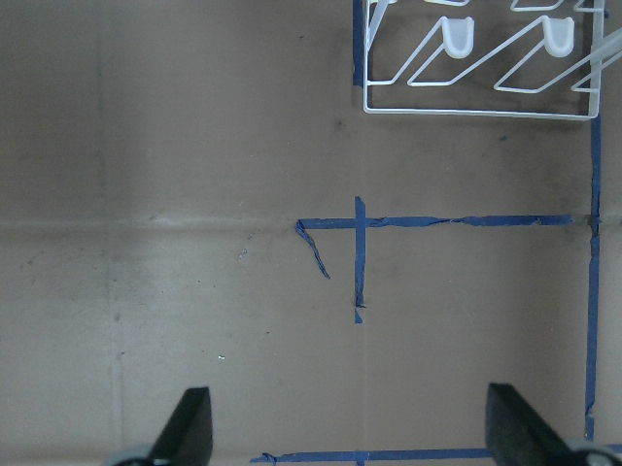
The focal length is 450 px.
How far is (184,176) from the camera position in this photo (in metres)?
0.45

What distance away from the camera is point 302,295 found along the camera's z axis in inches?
18.02

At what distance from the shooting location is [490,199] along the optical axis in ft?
1.50

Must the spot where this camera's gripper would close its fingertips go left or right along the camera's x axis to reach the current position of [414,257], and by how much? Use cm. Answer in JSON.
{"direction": "right", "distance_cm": 9.1}

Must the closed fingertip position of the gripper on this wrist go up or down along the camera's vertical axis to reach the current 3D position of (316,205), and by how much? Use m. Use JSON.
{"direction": "up", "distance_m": 0.085}

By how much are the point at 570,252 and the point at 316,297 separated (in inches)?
10.34

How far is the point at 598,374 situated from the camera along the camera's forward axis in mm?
467

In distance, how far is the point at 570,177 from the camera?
456 mm

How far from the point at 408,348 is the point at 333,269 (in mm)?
112

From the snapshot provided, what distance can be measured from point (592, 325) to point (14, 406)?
599 millimetres

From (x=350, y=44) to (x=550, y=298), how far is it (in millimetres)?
327

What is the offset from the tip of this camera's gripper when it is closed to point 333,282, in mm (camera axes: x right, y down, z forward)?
(9, -7, 297)

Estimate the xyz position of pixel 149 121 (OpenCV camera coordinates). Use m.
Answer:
(-0.161, -0.110, 0.445)

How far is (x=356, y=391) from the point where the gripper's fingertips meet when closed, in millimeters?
323

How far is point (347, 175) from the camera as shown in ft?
1.48

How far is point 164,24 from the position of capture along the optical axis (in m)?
0.44

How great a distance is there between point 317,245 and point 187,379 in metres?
0.19

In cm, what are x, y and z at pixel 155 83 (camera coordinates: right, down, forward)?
(-15.5, -14.6, 44.3)

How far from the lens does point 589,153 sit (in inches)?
17.92

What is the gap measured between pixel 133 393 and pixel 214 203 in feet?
0.69

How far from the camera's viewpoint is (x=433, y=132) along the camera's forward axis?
1.480ft

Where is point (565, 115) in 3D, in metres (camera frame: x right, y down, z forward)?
(0.251, -0.118, 0.448)
